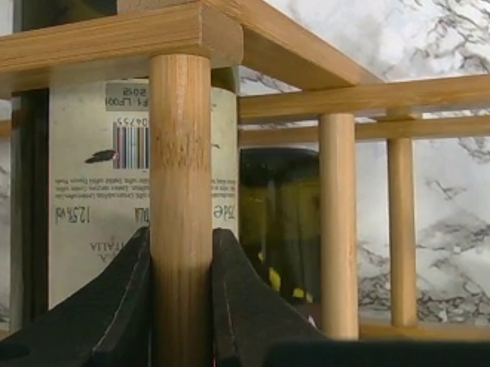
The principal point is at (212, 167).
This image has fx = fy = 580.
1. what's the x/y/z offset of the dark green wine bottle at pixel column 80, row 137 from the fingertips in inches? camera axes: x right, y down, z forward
(-1.2, -1.1, 0.6)
